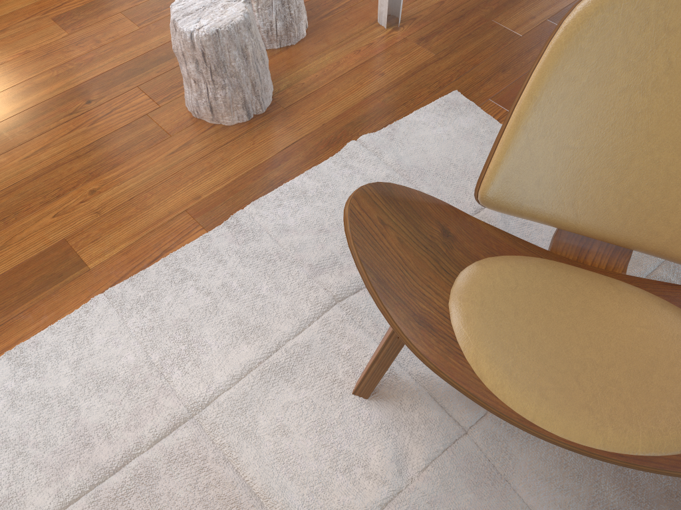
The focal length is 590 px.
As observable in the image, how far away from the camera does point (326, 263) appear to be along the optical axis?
1.58m

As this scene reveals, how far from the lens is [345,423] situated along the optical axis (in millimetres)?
1325

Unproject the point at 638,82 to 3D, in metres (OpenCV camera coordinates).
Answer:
(0.58, -0.33, 1.14)

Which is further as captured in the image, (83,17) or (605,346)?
(83,17)

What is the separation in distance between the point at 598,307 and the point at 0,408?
1318 millimetres

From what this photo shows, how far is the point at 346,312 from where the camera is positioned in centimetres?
148

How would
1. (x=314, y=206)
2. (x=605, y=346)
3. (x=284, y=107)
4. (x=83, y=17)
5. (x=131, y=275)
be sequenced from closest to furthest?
(x=605, y=346) → (x=131, y=275) → (x=314, y=206) → (x=284, y=107) → (x=83, y=17)

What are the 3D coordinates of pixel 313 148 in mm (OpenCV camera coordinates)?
(-84, -334, 1847)

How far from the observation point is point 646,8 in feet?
3.58

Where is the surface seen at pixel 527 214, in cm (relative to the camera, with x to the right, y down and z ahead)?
(40, -9, 127)

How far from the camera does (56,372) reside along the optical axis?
139cm

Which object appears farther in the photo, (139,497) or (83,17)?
(83,17)

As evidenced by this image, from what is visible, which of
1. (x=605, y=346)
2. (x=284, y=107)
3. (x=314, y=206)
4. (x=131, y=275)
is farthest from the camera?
(x=284, y=107)

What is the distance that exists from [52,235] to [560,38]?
137 centimetres

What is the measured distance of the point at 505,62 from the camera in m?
2.11

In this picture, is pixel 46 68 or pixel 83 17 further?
pixel 83 17

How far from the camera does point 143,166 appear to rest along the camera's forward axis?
180cm

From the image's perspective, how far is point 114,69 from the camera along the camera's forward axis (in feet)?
6.80

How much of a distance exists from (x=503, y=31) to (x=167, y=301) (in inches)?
62.9

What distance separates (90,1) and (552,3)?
5.99 feet

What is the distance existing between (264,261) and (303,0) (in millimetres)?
1114

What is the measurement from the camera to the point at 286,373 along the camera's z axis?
139cm

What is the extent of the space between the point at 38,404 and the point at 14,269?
416 millimetres
